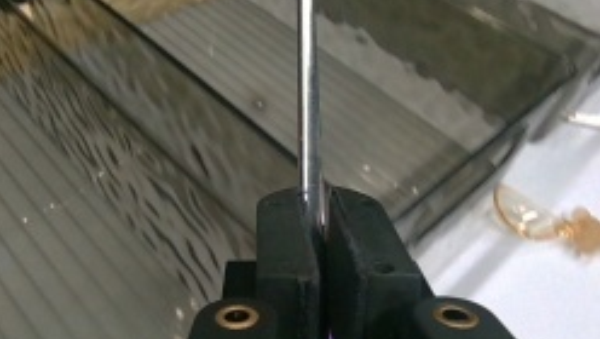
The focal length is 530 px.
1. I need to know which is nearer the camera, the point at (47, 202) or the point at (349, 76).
The point at (47, 202).
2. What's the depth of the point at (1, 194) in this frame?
24.2cm.
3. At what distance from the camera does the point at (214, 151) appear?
22.3cm.
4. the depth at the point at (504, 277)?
26.1cm.
